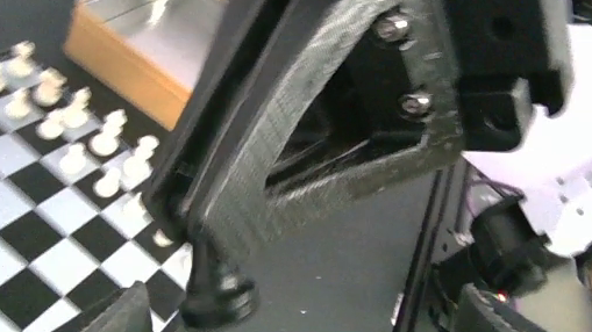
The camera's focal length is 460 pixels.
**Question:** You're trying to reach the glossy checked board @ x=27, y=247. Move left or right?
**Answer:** left

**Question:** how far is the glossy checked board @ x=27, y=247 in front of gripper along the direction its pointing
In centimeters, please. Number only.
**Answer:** 17.5

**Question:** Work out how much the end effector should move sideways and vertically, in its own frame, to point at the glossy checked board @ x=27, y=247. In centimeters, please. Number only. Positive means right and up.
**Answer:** (-18.9, -11.6)

